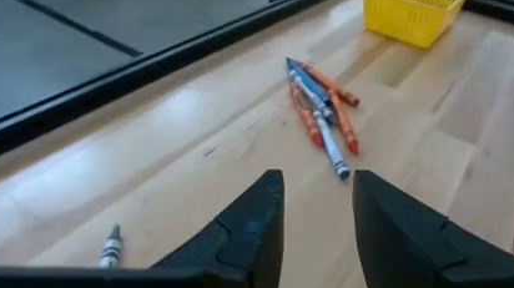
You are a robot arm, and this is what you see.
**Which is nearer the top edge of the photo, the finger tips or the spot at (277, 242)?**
the finger tips

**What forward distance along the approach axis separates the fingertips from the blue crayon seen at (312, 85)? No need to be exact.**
28 centimeters

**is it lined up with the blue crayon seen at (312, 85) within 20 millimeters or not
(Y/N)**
N

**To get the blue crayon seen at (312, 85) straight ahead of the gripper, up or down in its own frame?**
down

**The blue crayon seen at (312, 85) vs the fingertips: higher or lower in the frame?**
higher

